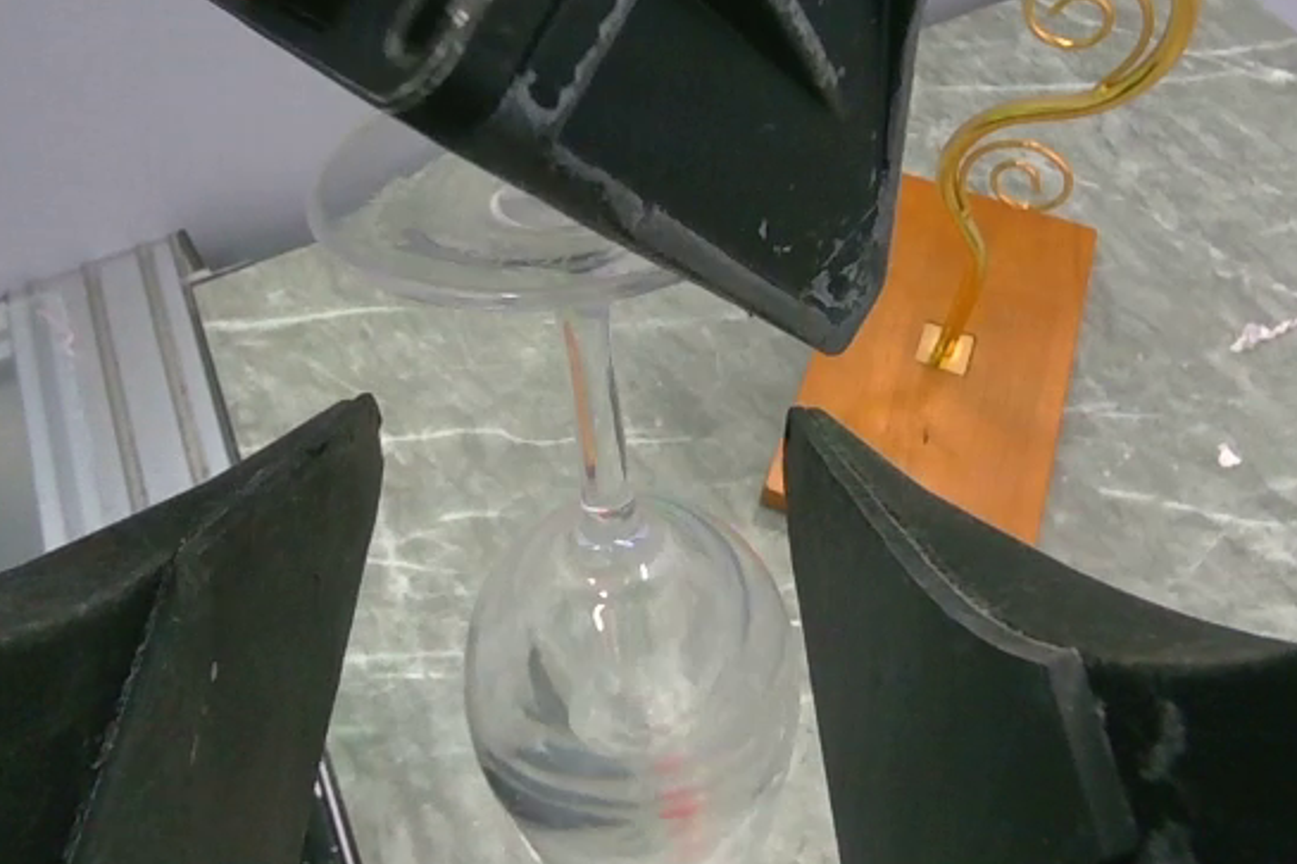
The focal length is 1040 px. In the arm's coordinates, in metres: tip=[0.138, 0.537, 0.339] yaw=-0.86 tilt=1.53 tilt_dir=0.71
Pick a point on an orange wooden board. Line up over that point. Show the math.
Orange wooden board: pixel (965, 429)
Spot straight below the gripper: (634, 848)
Gap right in the image ~ 0.157 m
Gap up in the image ~ 0.171 m
Image right, in the arm's axes = (cos(yaw), sin(yaw)) = (cos(-0.86), sin(-0.86)) = (0.652, -0.758)
Image up, in the arm's axes = (-sin(yaw), cos(yaw)) = (0.758, 0.652)
Move = gap right * image right + gap up * image up = 0.157 * (0.652, -0.758) + 0.171 * (0.758, 0.652) = (0.232, -0.008) m
Goal = tip + move = (0.138, 0.537) + (0.232, -0.008) = (0.370, 0.529) m
Length of the move = sqrt(0.232**2 + (-0.008)**2) = 0.232 m
Lined up before moving (within 0.02 m)? 0.232 >= 0.02, so no
